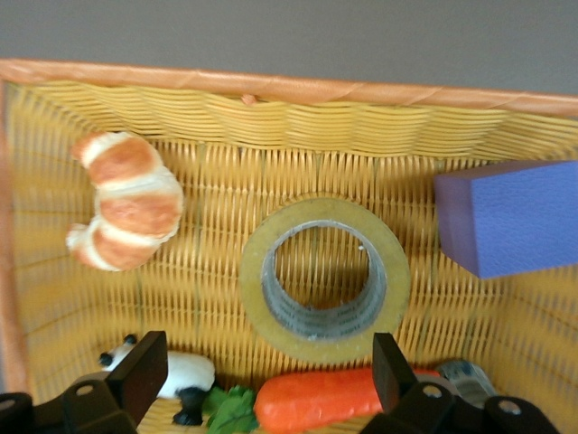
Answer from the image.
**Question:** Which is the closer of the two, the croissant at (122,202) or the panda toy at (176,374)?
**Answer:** The croissant

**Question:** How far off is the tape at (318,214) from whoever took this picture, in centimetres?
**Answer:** ~21.9 centimetres

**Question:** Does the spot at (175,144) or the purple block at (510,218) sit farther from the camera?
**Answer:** The spot at (175,144)

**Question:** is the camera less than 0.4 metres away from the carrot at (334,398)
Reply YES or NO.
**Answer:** YES

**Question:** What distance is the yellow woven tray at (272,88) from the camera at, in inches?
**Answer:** ~7.9 inches

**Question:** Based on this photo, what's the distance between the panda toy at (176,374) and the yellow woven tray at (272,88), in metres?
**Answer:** ~0.216 metres

